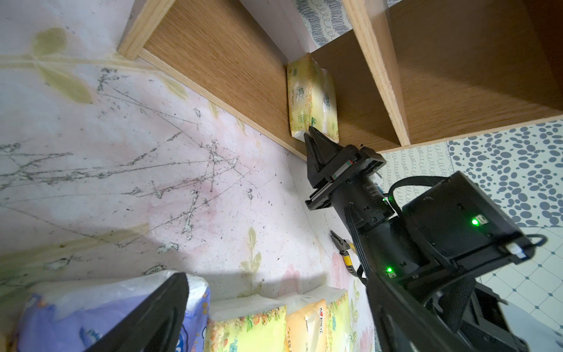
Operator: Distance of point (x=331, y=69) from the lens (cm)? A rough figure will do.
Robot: Approximately 41 centimeters
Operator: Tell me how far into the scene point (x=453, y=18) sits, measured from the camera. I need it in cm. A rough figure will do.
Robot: Approximately 29 centimeters
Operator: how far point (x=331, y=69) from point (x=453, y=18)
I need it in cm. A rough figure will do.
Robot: Approximately 19 centimeters
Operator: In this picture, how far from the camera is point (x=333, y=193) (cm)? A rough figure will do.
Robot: Approximately 25 centimeters
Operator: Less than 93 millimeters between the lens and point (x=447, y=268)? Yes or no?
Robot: No
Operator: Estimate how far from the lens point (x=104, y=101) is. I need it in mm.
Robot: Approximately 153 millimeters
